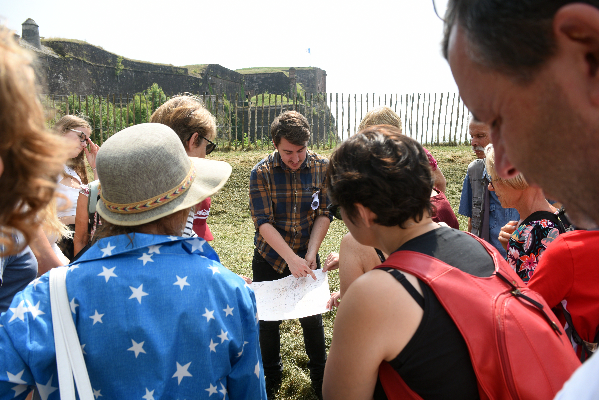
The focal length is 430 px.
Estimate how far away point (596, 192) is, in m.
0.713
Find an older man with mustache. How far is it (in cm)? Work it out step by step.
Pixel: (480, 195)
Edges: (471, 118), (504, 256)
Apparent span = sqrt((504 - 471)^2 + (256 - 118)^2) = 142 px
Actual span ≈ 82.1 cm
Depth = focal length * actual span / apparent span = 430 * 82.1 / 142 = 248.6 cm
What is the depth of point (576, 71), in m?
0.706
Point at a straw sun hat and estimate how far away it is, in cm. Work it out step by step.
Pixel: (152, 176)
Edges: (99, 178), (230, 171)
Apparent span = sqrt((230 - 99)^2 + (178 - 171)^2) = 131 px
Actual span ≈ 34.6 cm
Depth = focal length * actual span / apparent span = 430 * 34.6 / 131 = 113.6 cm
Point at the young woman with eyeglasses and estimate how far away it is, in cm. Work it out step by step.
Pixel: (73, 171)
Edges: (66, 256), (79, 117)
Apparent span = sqrt((79 - 66)^2 + (256 - 117)^2) = 140 px
Actual span ≈ 81.7 cm
Depth = focal length * actual span / apparent span = 430 * 81.7 / 140 = 250.9 cm
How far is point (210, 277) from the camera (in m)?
1.116
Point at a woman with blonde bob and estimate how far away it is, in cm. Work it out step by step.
Pixel: (194, 143)
Edges: (183, 93), (207, 240)
Apparent span = sqrt((207 - 183)^2 + (240 - 93)^2) = 149 px
Actual span ≈ 61.8 cm
Depth = focal length * actual span / apparent span = 430 * 61.8 / 149 = 178.3 cm
